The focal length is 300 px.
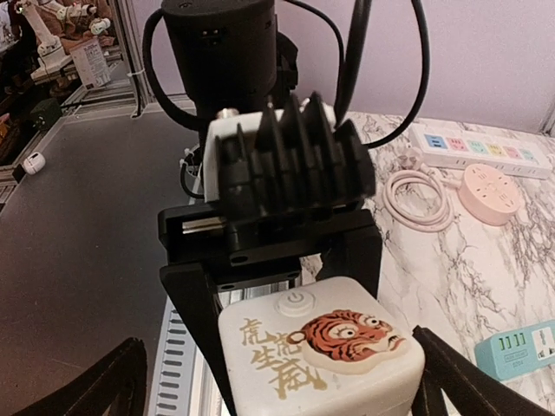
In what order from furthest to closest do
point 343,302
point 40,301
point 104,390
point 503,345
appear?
1. point 40,301
2. point 503,345
3. point 343,302
4. point 104,390

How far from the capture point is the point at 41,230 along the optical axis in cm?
35.9

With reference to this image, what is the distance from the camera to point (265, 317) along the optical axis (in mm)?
94

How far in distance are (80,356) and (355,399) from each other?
307mm

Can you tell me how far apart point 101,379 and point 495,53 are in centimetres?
76.7

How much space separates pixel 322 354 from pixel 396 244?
0.288 m

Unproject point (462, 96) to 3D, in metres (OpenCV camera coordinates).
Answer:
(0.438, -0.248, 0.553)

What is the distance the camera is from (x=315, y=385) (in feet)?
0.218

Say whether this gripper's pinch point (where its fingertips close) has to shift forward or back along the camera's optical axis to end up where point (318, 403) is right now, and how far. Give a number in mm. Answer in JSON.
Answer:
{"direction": "back", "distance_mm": 32}

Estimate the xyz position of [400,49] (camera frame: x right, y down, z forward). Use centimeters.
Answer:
(25.6, -30.7, 49.7)

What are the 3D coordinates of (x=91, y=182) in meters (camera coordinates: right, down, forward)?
(-0.286, -0.037, 0.421)

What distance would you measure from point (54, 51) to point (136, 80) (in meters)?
0.633

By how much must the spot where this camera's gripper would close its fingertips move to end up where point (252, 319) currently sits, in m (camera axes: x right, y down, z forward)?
(-0.007, -0.014, 0.000)

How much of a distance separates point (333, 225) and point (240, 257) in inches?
1.71

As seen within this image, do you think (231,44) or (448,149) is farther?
(448,149)

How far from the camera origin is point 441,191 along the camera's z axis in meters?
0.369

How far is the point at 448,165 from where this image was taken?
413 mm

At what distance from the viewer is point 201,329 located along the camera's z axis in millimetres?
120

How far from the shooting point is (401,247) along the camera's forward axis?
1.075ft

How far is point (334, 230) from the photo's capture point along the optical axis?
13.0cm

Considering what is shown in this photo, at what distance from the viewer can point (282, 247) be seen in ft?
0.424

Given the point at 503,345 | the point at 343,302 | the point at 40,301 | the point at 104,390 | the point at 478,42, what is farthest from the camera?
the point at 478,42

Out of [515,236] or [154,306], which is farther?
[515,236]

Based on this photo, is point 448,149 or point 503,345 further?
point 448,149

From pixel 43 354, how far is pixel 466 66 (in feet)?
2.824

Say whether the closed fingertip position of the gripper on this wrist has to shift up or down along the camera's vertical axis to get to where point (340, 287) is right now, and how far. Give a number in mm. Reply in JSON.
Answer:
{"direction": "up", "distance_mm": 22}

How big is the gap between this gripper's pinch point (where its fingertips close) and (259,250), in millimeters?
47
